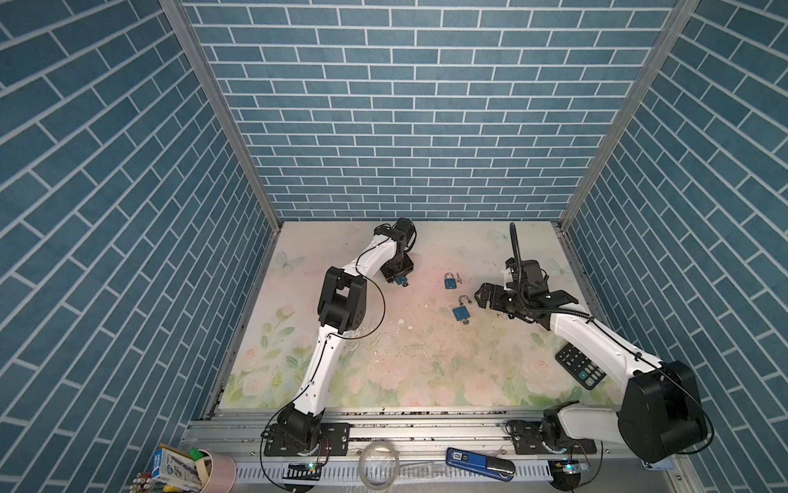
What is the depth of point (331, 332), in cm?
66.4
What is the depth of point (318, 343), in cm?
66.9
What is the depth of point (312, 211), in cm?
123.2
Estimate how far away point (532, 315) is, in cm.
63.4
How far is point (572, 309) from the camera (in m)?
0.587
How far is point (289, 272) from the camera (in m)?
1.089
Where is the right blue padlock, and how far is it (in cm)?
(461, 313), 97.3 cm
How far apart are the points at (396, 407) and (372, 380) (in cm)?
9.6
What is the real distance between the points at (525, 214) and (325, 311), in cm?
92.2
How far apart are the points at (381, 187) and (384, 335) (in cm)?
53.8
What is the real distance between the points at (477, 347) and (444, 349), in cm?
9.9
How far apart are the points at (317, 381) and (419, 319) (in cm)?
39.4
